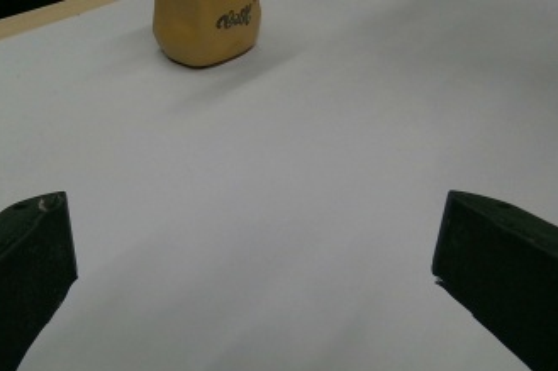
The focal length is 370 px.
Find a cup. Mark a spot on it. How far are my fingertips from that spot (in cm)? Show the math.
Where the fingertips would meet: at (261, 210), depth ≈ 11.2 cm
Cup: at (207, 31), depth ≈ 25.7 cm
Forward = object depth - fingertip depth = 25.7 - 11.2 = 14.5 cm
Right of the fingertips ≈ -2.5 cm
Down from the fingertips ≈ -12.3 cm
Total distance = √(forward² + right² + down²) = √(14.5² + (-2.5)² + (-12.3)²) = 19.2 cm
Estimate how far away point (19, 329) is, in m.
0.070
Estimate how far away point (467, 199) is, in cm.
8.6
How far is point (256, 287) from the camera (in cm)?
15.8
